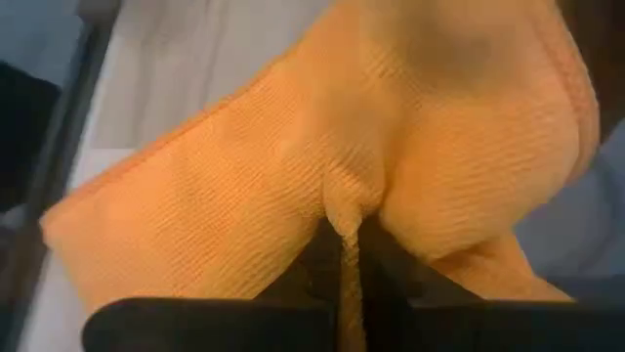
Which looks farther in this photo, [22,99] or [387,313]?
[22,99]

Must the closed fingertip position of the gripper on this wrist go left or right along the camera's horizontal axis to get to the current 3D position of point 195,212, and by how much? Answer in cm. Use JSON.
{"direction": "left", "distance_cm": 5.1}

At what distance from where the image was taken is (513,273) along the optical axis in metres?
0.096

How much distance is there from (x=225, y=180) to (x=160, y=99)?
0.224 feet

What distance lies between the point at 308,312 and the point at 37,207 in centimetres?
15.6

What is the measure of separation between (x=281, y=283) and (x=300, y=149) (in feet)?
0.156

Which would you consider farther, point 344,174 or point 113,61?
point 113,61

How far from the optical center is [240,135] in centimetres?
10.8

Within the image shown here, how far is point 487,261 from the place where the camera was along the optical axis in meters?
0.097

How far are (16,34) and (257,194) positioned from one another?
0.180 m

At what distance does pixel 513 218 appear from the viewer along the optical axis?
0.091m

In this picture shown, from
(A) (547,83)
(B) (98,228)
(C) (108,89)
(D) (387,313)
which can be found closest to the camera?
(D) (387,313)

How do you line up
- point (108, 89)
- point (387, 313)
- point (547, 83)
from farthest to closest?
point (108, 89)
point (547, 83)
point (387, 313)

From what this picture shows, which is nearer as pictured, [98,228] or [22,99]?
[98,228]

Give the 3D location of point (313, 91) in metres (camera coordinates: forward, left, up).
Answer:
(0.103, 0.000, 0.028)

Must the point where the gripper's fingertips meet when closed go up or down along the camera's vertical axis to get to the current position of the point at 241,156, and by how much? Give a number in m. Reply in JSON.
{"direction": "up", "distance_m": 0.026}

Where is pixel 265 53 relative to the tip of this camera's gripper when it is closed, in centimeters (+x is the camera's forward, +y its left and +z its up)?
(3.7, 3.4, 7.6)

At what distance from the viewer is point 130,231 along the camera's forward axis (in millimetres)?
108

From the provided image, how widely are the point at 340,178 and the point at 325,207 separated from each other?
0.011 meters

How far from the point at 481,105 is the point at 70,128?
171mm

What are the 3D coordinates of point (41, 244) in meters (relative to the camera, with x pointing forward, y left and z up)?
(0.128, 0.112, -0.027)

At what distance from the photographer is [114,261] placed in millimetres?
107

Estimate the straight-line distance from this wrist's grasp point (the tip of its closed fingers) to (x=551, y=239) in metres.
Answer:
0.073

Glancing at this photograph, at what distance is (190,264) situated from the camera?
10.3 centimetres

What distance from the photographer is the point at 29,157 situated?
14.3 centimetres

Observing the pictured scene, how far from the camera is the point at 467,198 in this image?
88 mm

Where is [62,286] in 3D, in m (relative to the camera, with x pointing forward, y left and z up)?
(0.122, 0.099, -0.042)
